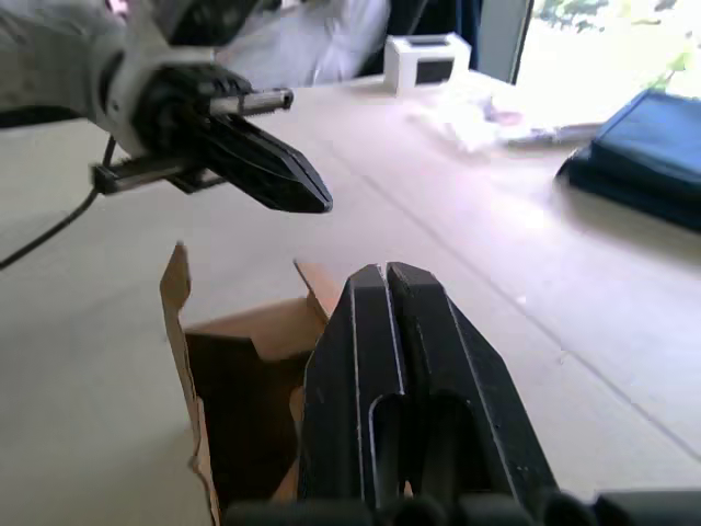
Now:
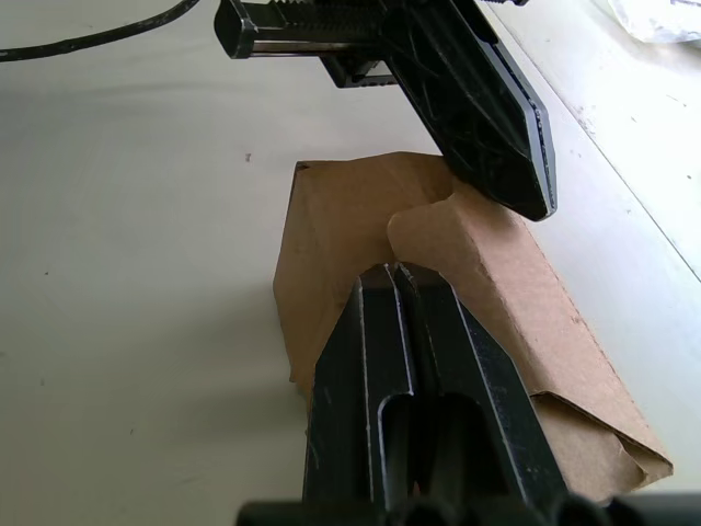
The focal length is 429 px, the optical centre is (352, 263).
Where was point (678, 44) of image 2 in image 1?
[503, 146]
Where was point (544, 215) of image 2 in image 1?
moved
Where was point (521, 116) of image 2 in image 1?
moved
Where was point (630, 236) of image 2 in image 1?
[479, 305]
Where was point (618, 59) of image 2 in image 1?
[457, 172]
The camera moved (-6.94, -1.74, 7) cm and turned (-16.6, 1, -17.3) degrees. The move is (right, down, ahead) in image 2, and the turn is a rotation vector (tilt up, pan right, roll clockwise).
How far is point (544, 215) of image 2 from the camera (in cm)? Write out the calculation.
In image 1: it moved, so can't triangulate
Depth: about 11.9 cm
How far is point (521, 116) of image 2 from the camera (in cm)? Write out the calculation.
In image 1: it moved, so can't triangulate
Depth: about 11.4 cm
